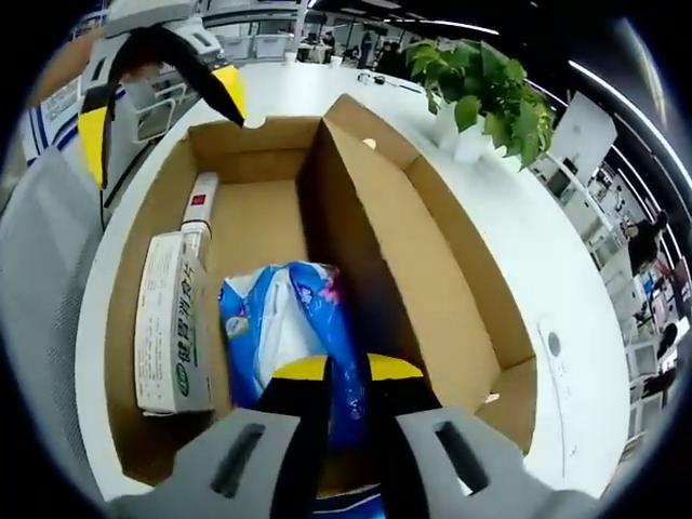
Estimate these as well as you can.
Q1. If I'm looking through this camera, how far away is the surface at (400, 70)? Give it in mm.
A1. 2090

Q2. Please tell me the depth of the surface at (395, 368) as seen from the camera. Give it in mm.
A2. 89

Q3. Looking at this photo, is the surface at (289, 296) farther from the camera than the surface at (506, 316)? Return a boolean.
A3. False

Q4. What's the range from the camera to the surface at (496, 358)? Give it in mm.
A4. 172

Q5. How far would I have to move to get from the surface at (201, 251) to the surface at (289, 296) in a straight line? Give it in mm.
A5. 107

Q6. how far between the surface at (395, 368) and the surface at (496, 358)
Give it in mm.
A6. 160

